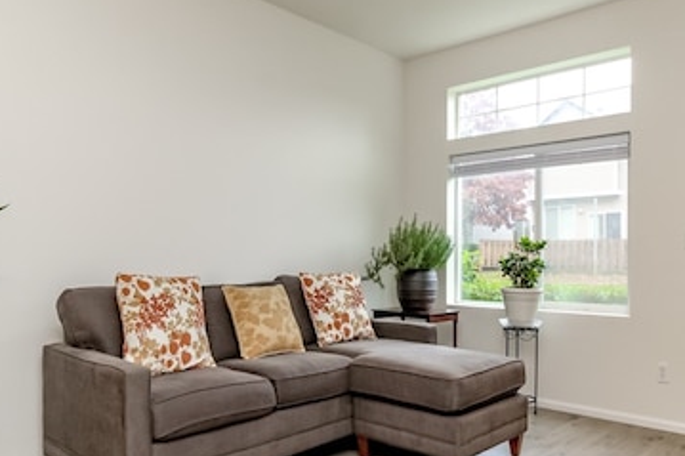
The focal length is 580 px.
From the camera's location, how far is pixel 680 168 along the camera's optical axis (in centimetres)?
337

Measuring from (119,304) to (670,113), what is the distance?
325cm

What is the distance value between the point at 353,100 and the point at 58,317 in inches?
102

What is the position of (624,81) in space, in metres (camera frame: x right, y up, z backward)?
(1.83, 0.94, -3.71)

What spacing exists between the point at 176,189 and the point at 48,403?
1293mm

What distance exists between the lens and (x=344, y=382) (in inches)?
117

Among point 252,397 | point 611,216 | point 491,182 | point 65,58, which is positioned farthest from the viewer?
point 491,182

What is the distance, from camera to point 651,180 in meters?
3.49

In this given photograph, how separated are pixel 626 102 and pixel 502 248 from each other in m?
1.31

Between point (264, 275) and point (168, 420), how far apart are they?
164 cm

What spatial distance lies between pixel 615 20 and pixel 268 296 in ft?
9.11

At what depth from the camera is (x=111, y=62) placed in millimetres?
3187

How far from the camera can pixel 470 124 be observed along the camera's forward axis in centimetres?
460

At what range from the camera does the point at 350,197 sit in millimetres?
4448

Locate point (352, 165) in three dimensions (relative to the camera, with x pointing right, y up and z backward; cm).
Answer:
(8, 47, -448)

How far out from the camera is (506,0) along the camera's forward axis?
147 inches

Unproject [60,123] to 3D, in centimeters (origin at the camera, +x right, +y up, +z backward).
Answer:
(-136, 50, -298)

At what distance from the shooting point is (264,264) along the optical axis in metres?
3.84

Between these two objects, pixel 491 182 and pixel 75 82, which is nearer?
pixel 75 82

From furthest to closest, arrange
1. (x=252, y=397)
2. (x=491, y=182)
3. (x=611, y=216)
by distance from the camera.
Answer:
1. (x=491, y=182)
2. (x=611, y=216)
3. (x=252, y=397)

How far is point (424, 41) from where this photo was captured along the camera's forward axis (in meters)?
4.51

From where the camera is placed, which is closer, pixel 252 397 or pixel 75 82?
pixel 252 397
